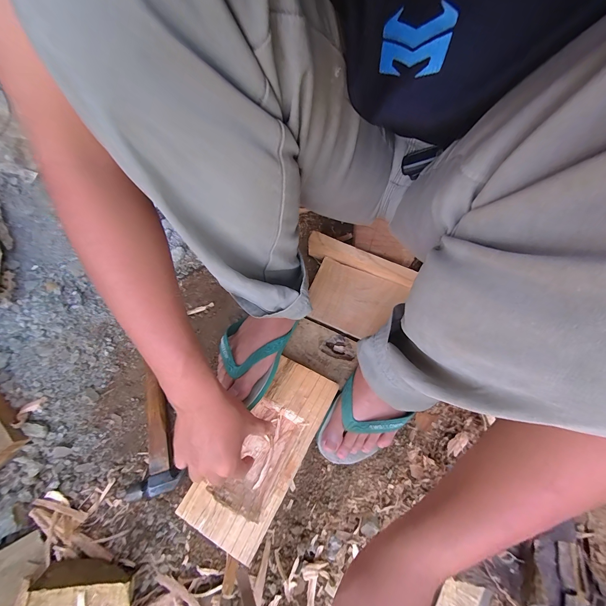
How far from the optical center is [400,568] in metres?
0.198

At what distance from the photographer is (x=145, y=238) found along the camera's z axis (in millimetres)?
275

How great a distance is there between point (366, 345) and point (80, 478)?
0.476m

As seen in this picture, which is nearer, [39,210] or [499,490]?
[499,490]

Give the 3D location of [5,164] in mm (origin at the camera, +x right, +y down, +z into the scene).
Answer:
(-538, -248, 506)

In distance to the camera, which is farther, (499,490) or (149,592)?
(149,592)

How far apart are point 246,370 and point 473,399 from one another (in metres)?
0.319

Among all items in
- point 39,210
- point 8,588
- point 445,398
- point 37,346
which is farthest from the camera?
point 39,210

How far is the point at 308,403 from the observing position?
450 millimetres

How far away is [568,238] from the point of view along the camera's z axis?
0.287ft

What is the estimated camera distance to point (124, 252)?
26.0cm

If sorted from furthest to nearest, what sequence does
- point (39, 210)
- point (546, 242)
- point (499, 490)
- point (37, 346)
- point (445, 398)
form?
point (39, 210)
point (37, 346)
point (499, 490)
point (445, 398)
point (546, 242)

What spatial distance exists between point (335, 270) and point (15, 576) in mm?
641

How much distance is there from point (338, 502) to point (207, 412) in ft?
0.897

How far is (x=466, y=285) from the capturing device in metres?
0.131

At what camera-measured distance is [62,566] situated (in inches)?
14.18

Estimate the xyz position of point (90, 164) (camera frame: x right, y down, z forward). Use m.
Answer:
(-0.173, -0.113, 0.229)

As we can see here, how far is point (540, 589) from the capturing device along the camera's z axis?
30.5 centimetres

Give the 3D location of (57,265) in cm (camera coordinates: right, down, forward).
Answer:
(-46.6, -7.0, 53.5)

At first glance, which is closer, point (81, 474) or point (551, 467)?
point (551, 467)

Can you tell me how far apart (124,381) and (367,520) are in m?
0.452

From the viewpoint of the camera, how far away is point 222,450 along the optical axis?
327mm

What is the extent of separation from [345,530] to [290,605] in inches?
4.72
